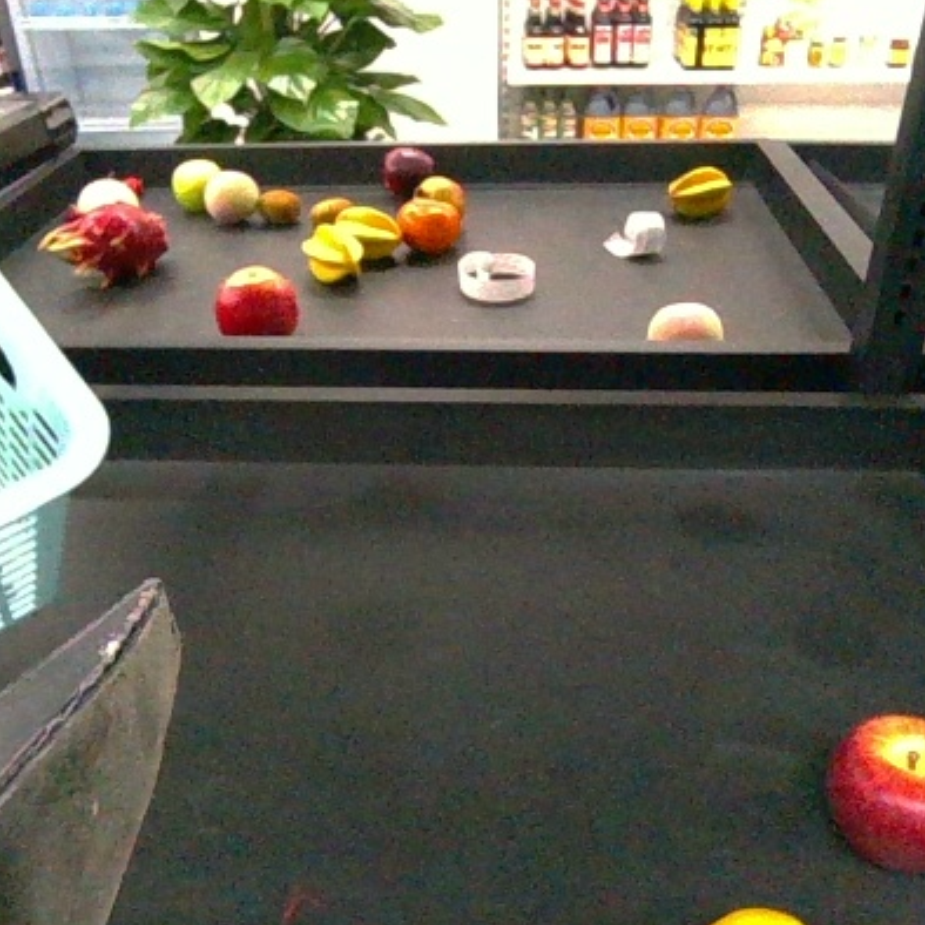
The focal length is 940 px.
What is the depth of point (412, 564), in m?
0.742
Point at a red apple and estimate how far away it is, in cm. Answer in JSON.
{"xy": [907, 787], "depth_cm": 49.4}
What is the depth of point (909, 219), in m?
0.770
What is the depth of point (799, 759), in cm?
57.8
